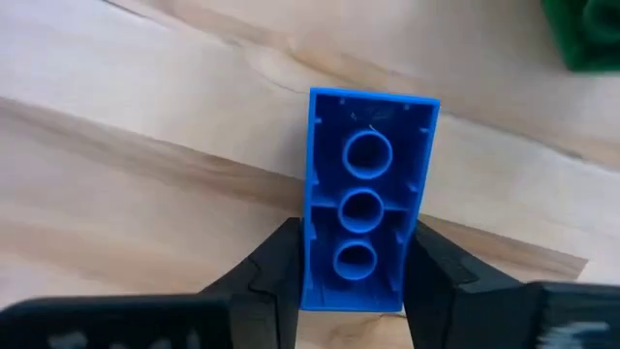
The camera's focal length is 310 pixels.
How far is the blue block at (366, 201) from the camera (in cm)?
8.8
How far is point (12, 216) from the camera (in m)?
0.111
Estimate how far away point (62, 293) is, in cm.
12.2
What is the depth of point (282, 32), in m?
0.094
